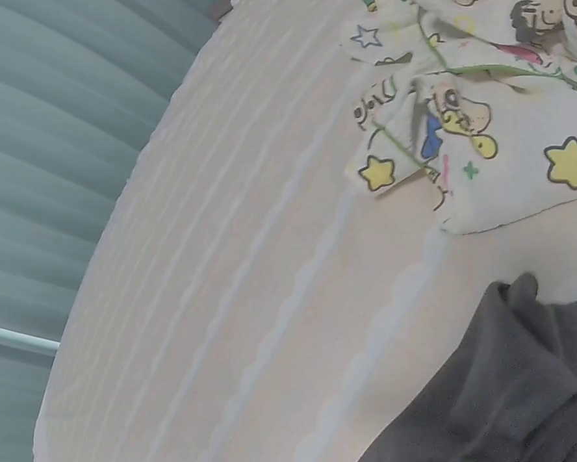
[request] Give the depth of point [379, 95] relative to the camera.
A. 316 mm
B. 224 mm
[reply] B.
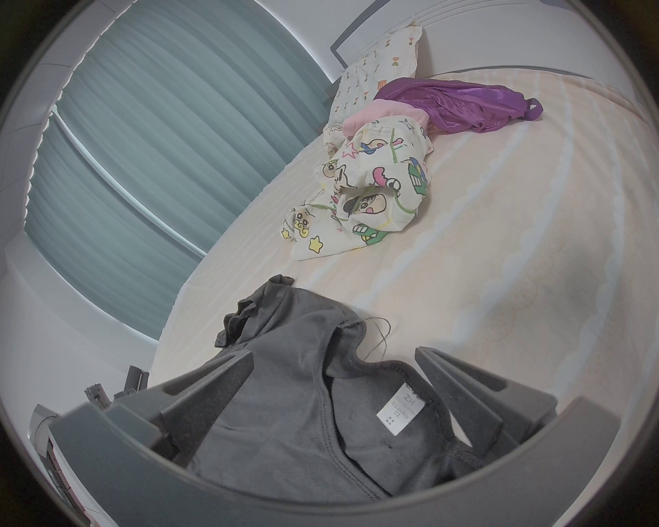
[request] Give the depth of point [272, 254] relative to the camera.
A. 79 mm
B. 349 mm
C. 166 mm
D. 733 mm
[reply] B.
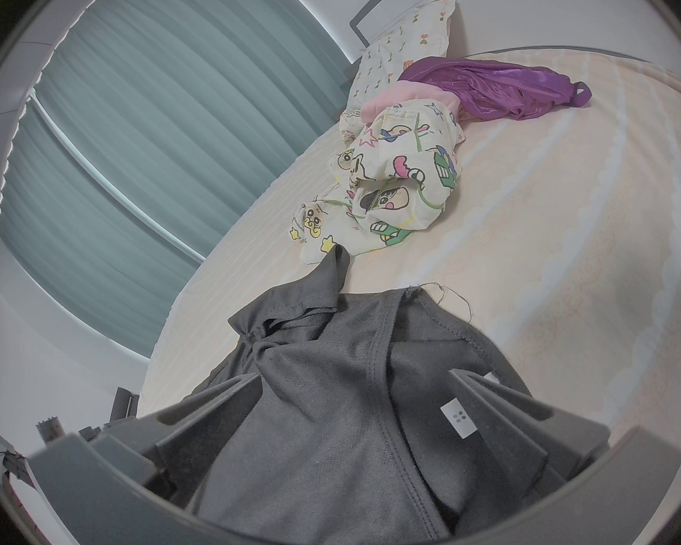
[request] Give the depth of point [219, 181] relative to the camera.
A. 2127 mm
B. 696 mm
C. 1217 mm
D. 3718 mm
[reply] C.
